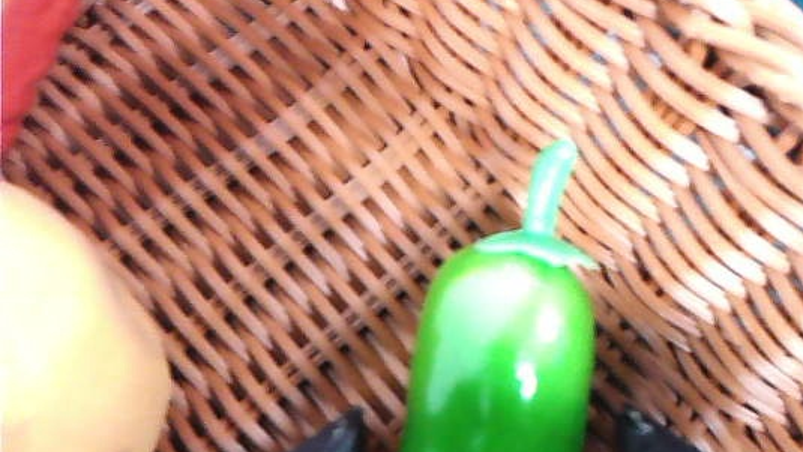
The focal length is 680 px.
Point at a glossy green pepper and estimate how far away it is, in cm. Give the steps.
Position in the image: (496, 428)
Endpoints: (409, 386), (585, 413)
Apparent size = √((585 − 409)² + (413 − 386)²) = 178 px
Physical size ≈ 3.1 cm
Depth = focal length × physical size / apparent size = 680 × 3.1 / 178 = 11.8 cm
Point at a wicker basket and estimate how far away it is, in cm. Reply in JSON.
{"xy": [721, 232], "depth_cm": 12.3}
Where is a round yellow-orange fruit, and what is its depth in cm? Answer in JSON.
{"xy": [60, 367], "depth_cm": 10.7}
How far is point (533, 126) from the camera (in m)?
0.136
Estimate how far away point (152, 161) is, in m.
0.151
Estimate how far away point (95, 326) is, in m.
0.111
